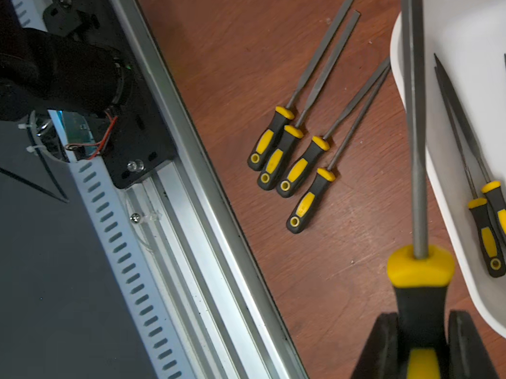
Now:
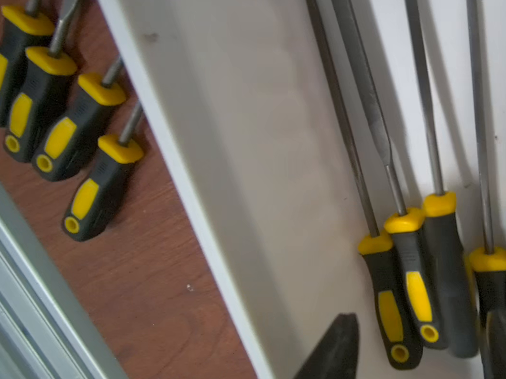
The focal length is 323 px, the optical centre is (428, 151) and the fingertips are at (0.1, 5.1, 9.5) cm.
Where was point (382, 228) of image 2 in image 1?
[480, 192]
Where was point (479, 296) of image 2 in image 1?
out of view
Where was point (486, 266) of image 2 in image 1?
out of view
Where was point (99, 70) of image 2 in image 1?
[318, 134]
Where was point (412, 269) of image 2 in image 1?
[501, 208]
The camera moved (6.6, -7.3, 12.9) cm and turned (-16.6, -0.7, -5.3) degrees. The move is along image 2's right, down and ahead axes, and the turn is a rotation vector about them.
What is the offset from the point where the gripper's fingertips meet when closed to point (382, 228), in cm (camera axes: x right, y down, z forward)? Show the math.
In image 1: (480, 192)
Lens distortion: small
With the camera's turn undone = (480, 192) rotated by (16.6, 0.7, 5.3) degrees = (485, 103)
Disparity in y = 103 - 228 = -125 px
Pixels from centre = 103 - 151 = -48 px
Depth = (focal length * move down - pixels from centre * move ahead) / disparity = (323 * (-7.3) - (-48) * 12.9) / (-125) = (-2357.9 - (-619.2)) / (-125) = -1738.7 / (-125) = 13.9 cm
Right of the camera: about -2.0 cm
Down from the camera: about 3.1 cm
Offset = (right, down, depth) - fingertips = (-2.0, 3.1, 13.9) - (0.1, 5.1, 9.5) = (-2.1, -2.0, 4.4) cm
Would closing now pinch that exact spot? no
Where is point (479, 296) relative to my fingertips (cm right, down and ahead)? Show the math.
In image 1: out of view, so can't triangulate
Depth by eye: about 13.7 cm
Right of the camera: about 2.2 cm
Down from the camera: about 5.7 cm
Offset = (right, down, depth) - fingertips = (2.2, 5.7, 13.7) - (0.1, 5.1, 9.5) = (2.1, 0.6, 4.2) cm
Would closing now pinch that exact spot? no
